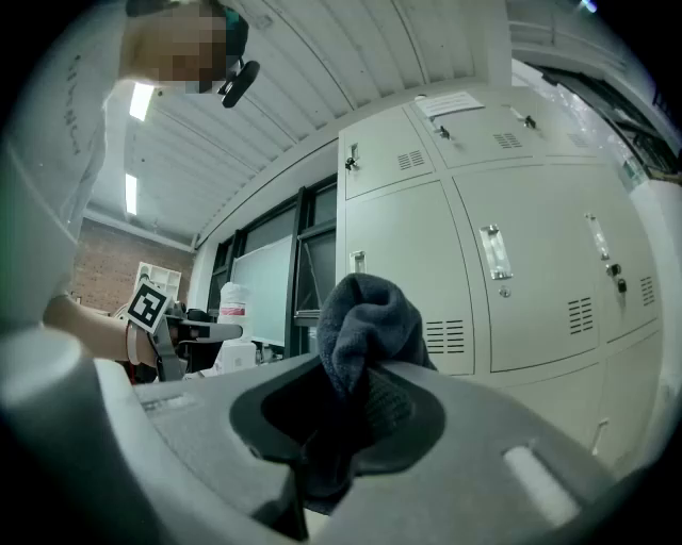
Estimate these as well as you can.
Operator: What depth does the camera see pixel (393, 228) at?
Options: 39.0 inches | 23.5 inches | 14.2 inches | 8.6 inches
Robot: 14.2 inches
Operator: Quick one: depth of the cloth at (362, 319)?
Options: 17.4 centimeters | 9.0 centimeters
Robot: 9.0 centimeters
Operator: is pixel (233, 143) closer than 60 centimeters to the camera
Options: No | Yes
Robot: No
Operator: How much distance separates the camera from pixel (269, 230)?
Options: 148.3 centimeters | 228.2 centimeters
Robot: 228.2 centimeters
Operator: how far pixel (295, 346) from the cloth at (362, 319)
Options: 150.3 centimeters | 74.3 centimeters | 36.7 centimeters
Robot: 150.3 centimeters
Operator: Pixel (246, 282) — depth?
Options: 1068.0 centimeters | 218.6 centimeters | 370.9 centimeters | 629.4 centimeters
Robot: 218.6 centimeters
